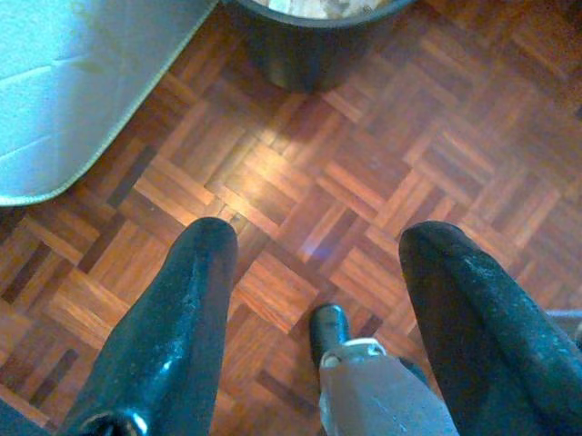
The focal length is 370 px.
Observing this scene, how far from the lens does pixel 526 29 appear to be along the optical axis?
0.68m

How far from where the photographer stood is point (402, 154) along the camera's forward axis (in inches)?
26.57

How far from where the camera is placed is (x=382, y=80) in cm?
67.3

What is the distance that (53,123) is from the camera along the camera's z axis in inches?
19.28

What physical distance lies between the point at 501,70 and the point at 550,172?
21.0cm

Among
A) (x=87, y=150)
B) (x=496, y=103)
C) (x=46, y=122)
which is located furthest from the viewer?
(x=496, y=103)

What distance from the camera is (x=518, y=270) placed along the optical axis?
0.67 metres

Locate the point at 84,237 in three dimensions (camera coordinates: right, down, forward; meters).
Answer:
(-0.379, 0.037, 0.666)

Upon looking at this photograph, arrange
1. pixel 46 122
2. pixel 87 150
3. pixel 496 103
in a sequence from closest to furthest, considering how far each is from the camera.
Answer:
1. pixel 46 122
2. pixel 87 150
3. pixel 496 103

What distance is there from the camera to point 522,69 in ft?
2.24

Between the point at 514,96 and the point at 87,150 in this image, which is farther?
the point at 514,96

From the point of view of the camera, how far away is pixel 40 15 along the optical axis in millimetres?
386

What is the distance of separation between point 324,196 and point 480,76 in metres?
0.37

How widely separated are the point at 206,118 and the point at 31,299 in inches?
18.05

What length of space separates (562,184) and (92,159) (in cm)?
84.2

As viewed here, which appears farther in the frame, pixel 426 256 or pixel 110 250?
pixel 110 250

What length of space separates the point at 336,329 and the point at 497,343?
0.58 m

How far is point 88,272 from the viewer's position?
2.185ft

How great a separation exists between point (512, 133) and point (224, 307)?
2.452 feet

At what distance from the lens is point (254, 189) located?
2.209 ft

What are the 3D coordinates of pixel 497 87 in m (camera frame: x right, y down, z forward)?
(0.377, -0.240, 0.681)

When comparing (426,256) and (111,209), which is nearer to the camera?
(426,256)

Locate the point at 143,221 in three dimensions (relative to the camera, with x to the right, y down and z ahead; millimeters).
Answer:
(-272, 7, 666)
